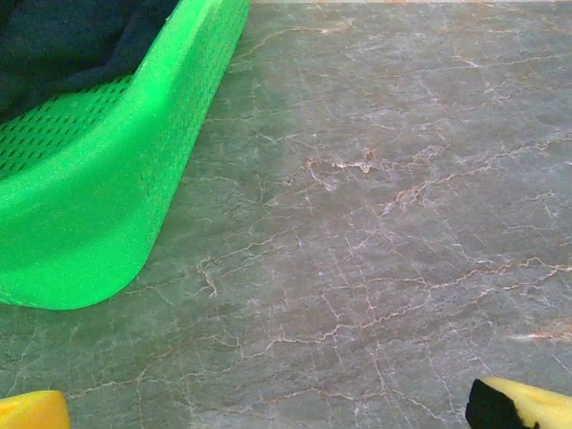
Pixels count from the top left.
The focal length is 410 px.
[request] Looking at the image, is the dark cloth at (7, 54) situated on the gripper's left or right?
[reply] left
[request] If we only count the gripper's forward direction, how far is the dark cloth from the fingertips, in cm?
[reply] 20.1 centimeters
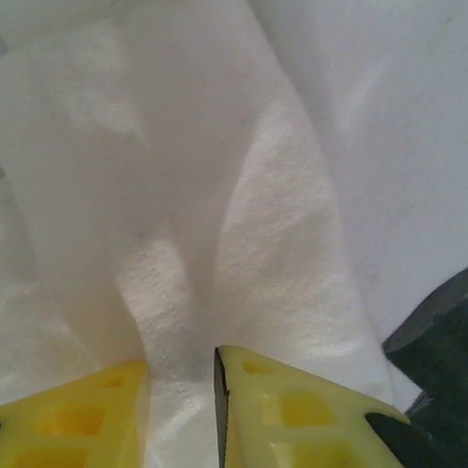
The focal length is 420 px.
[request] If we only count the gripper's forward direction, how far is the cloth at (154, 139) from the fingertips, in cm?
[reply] 1.4 centimeters
